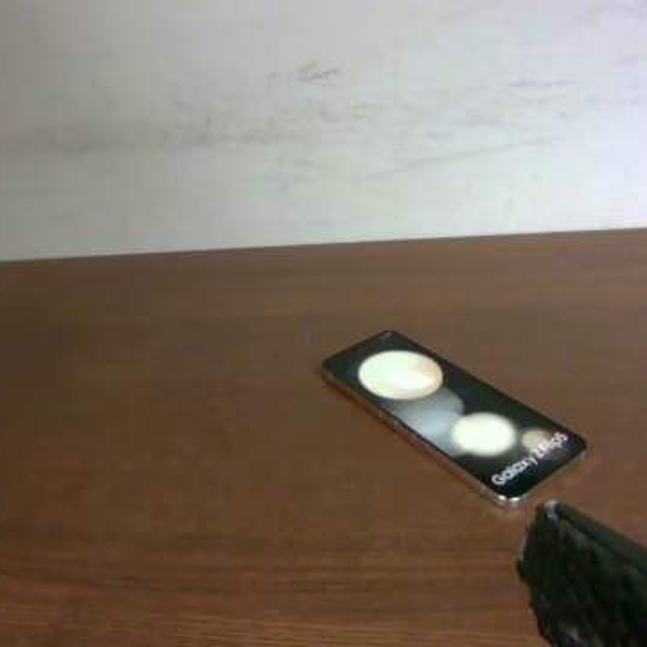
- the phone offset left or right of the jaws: Right by 13.1cm
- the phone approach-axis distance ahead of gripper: 21.0cm
